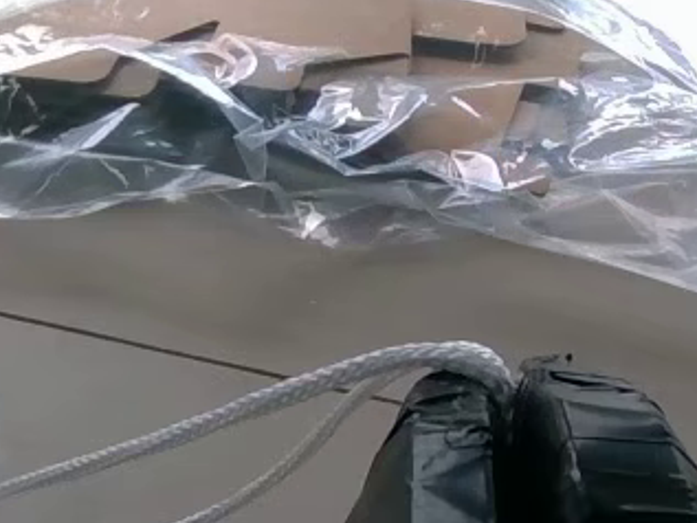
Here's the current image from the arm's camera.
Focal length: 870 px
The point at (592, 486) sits 65 mm from the camera.
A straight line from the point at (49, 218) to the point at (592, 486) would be 189 mm long.
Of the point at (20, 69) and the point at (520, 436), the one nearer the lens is the point at (520, 436).
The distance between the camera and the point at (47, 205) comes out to 230 mm.
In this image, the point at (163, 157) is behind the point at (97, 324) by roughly 43 mm.
